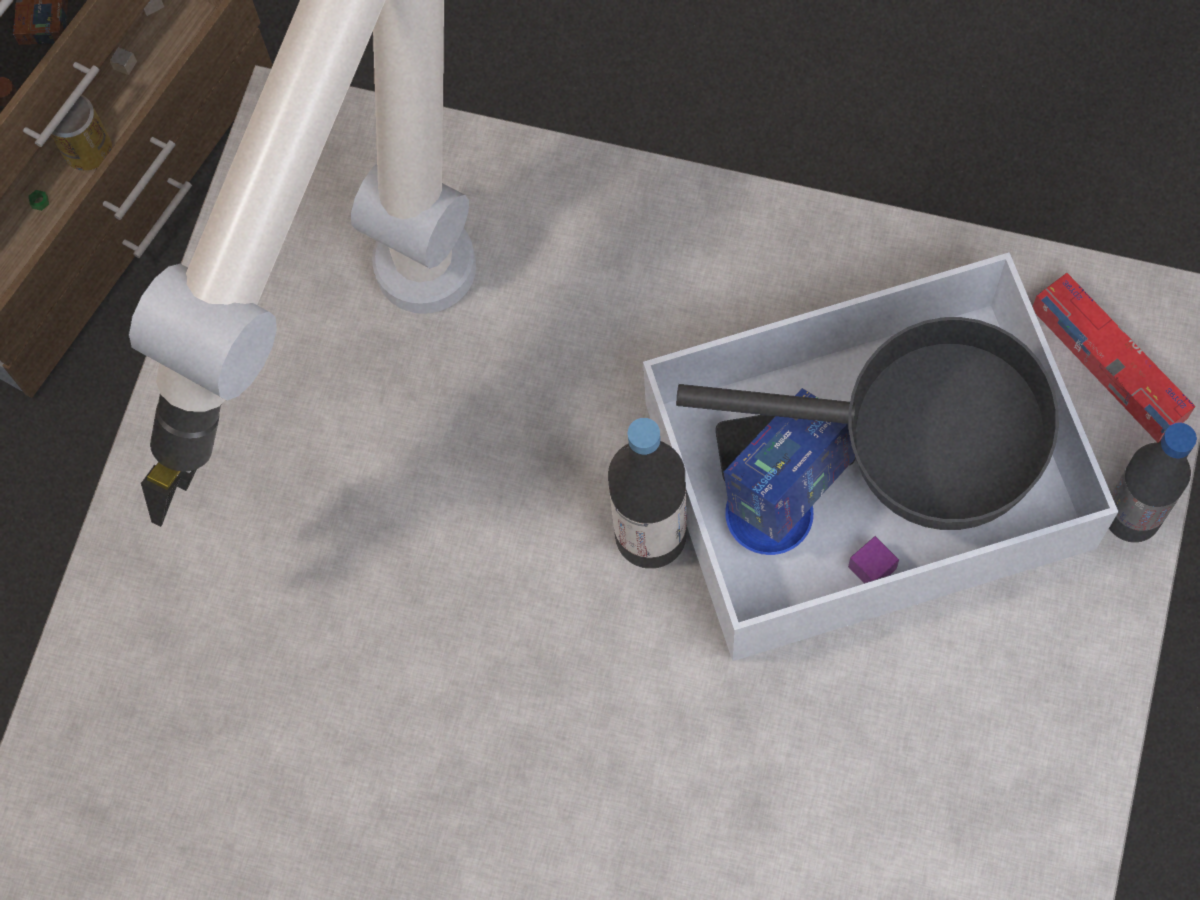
Query: I need to know which is nearer the camera, pixel (x=976, y=218) or the box at (x=1112, y=356).
Result: the box at (x=1112, y=356)
Query: What's the straight distance from the pot at (x=934, y=420) over to the box at (x=1112, y=356)?
Result: 0.24 metres
Query: Distance of pixel (x=867, y=619) from camera < 5 metres? Reply YES or NO.
Result: YES
